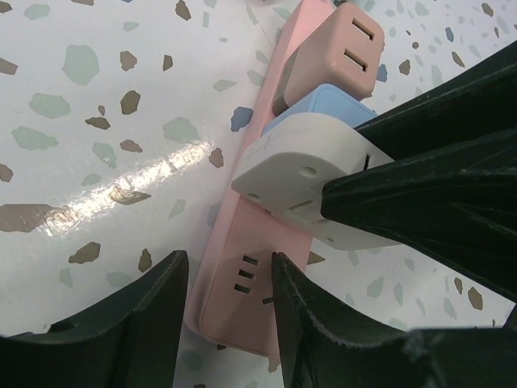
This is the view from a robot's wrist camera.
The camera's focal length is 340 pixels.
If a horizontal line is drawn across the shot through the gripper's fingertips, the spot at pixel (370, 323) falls below it.
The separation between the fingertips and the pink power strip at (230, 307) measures 0.8 in.
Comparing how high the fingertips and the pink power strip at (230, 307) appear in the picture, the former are higher.
